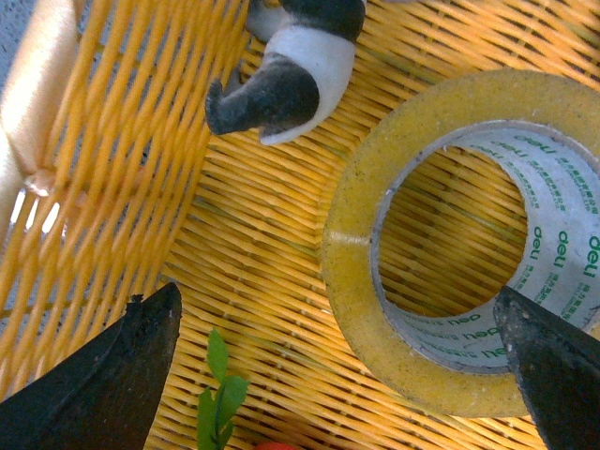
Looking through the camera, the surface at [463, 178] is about 16.1 centimeters away.
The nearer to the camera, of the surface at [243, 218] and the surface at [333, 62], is the surface at [333, 62].
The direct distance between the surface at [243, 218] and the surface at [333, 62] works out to 7.2 centimeters.
